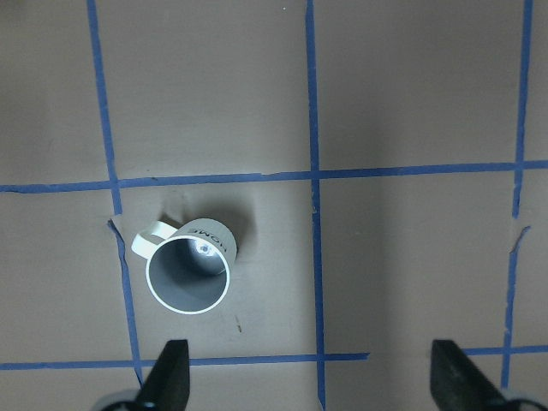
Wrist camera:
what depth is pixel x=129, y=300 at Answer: 50.4 centimeters
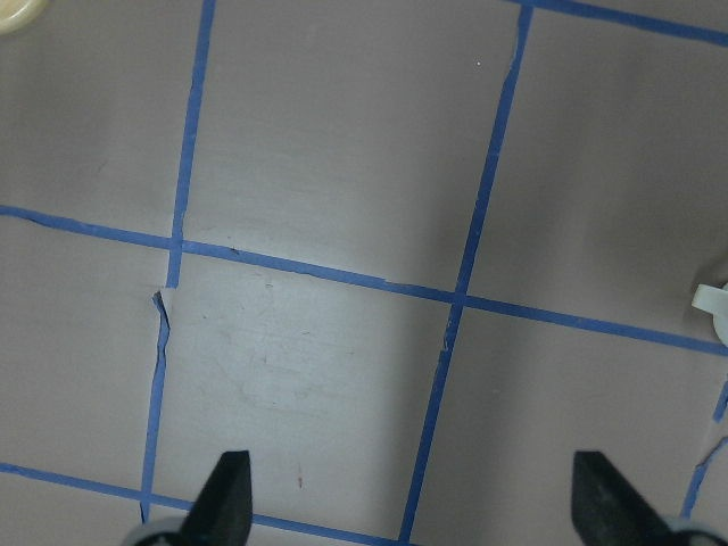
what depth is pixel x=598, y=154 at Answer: 42.0 centimeters
